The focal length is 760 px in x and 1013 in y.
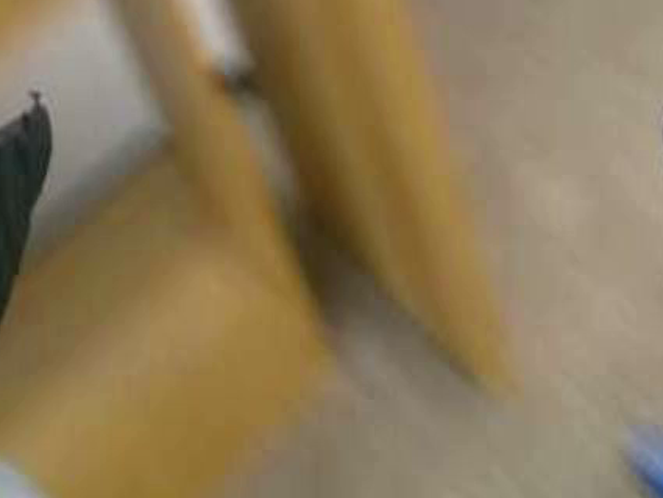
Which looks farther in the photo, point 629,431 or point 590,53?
point 590,53

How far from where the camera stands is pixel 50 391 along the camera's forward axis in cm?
74.6

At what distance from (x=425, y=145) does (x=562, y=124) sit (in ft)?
1.161

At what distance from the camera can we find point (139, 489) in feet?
2.568

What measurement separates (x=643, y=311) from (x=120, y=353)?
1.620ft

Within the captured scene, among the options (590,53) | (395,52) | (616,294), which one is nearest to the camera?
(395,52)

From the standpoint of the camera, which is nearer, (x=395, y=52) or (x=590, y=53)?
(x=395, y=52)

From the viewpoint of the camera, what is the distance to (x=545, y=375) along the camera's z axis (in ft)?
2.370

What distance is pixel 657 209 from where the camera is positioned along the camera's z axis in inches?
30.37

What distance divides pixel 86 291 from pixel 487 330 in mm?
425

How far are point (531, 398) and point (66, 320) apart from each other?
0.474 m

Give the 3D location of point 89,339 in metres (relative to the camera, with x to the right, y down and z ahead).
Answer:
(-0.246, 0.067, 0.770)

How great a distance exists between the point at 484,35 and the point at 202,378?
554 millimetres

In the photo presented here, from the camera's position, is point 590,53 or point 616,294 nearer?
point 616,294

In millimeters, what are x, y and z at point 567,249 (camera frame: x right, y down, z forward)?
(241, -2, 792)

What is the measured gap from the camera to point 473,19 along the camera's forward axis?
43.28 inches

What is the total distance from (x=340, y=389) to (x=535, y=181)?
28.2cm

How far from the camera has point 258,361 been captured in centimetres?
80.1

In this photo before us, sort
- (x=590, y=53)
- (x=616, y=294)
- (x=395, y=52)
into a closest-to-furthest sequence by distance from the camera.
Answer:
(x=395, y=52), (x=616, y=294), (x=590, y=53)

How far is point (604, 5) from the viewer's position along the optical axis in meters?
0.990

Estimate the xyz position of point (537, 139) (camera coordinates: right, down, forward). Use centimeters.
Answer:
(24.2, -9.9, 89.9)

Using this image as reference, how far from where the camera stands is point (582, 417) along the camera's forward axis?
2.244ft

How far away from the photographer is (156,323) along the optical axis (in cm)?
75.0
